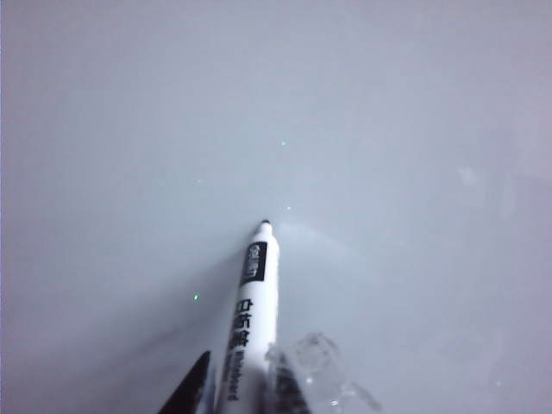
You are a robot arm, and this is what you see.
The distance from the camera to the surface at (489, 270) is 0.162 metres.
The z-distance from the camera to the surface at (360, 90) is 0.175 metres.
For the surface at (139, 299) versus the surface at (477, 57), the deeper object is the surface at (139, 299).
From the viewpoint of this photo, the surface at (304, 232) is 0.187 metres away.
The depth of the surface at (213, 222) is 0.200 metres.
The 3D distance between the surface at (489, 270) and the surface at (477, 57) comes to 0.087 metres.
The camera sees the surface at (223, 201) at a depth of 0.198 metres.
